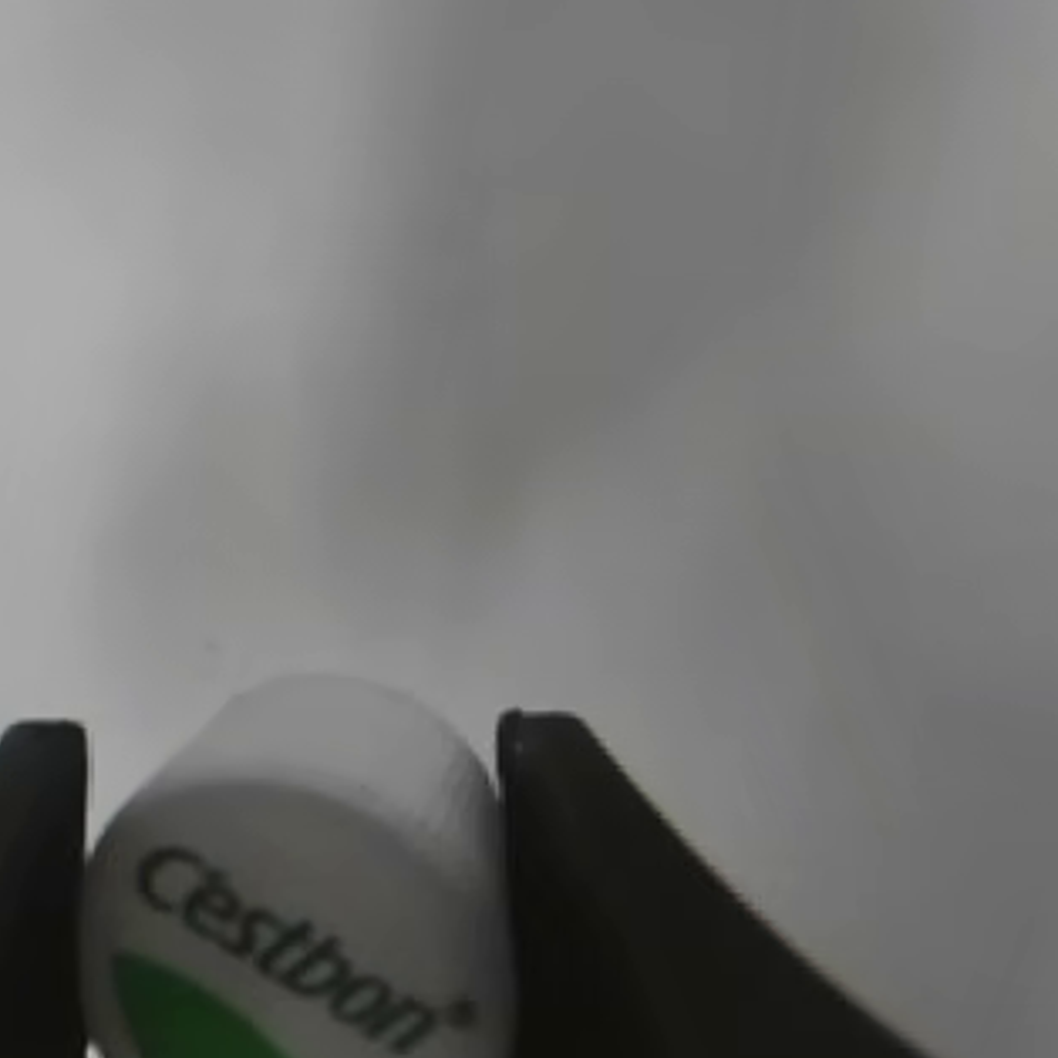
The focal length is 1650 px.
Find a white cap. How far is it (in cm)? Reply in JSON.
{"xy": [298, 985], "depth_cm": 10.0}
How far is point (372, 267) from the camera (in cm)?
15.1
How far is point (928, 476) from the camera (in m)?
0.152
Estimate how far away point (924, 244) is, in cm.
14.8
